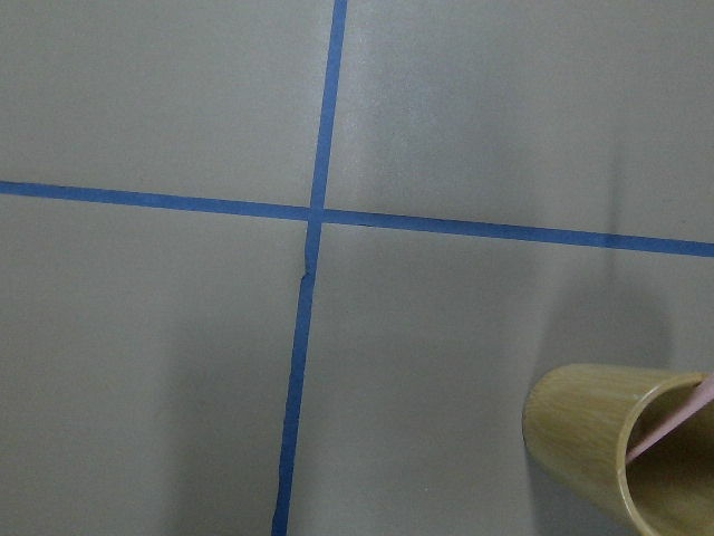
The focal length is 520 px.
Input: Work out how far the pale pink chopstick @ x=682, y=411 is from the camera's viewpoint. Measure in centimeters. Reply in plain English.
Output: Seen from the camera, the pale pink chopstick @ x=682, y=411 lies at a depth of 24.1 centimeters.
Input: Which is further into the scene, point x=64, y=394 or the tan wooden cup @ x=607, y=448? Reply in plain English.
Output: For point x=64, y=394 versus the tan wooden cup @ x=607, y=448, the deeper object is point x=64, y=394.
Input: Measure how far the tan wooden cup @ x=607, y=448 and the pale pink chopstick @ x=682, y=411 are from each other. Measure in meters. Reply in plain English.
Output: The distance separating the tan wooden cup @ x=607, y=448 and the pale pink chopstick @ x=682, y=411 is roughly 0.045 meters.
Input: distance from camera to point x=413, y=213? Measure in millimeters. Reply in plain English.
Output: From the lens, point x=413, y=213 is about 371 millimeters away.
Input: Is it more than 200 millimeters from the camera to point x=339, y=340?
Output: yep
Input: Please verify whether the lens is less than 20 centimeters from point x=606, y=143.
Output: nope
